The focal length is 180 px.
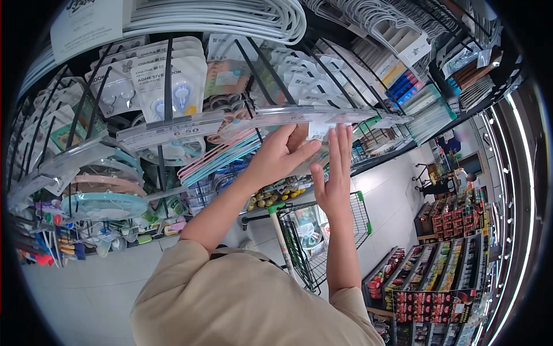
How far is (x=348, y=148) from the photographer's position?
0.979 ft

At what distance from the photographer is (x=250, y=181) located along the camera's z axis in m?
0.299

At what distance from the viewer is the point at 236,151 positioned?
63.7cm

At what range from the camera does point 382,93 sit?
1.449ft

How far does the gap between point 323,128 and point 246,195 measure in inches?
6.96

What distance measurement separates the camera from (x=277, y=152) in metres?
0.275

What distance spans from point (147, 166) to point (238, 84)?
64.6cm

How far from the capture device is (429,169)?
128.01 inches

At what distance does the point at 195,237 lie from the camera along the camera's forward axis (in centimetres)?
35.6

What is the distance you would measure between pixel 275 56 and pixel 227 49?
0.106 m

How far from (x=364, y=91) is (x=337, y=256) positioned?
1.551 ft

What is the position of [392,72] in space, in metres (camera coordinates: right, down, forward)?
(0.406, -0.372, 0.441)

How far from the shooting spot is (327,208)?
0.314 metres

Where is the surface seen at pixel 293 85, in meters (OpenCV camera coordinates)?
(0.030, -0.168, 0.292)

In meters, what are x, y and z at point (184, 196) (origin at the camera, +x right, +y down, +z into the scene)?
(-0.499, 0.100, 0.846)

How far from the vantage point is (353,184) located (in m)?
2.468

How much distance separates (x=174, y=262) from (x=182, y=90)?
0.308m
